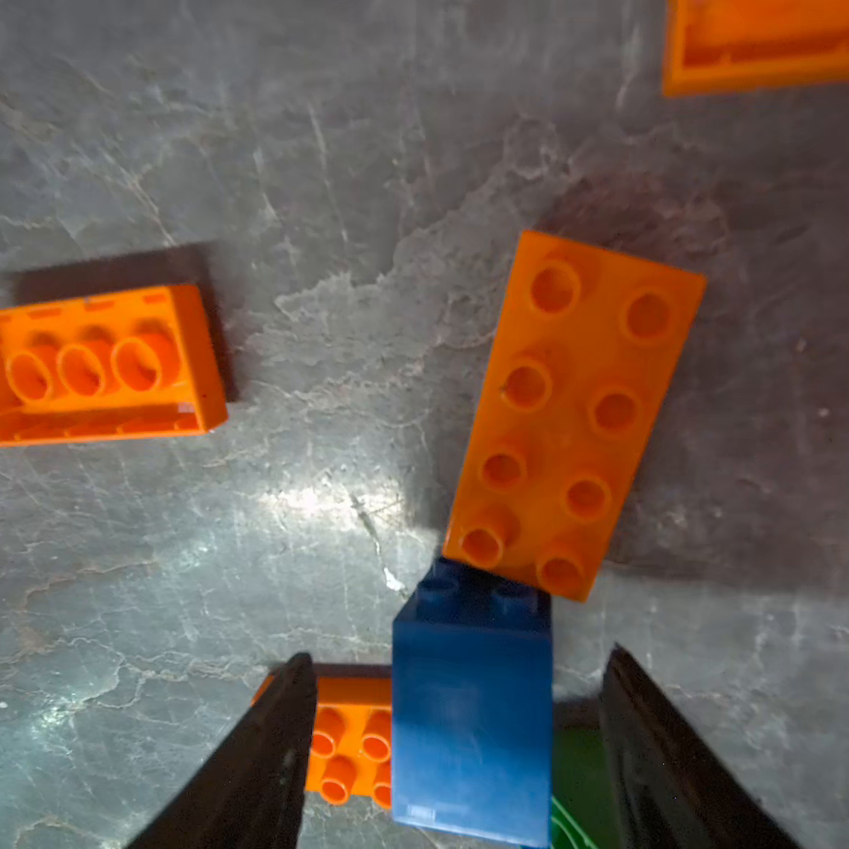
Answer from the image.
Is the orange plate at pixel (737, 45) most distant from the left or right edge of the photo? Left
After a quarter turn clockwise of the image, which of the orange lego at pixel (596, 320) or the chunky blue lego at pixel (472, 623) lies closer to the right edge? The orange lego
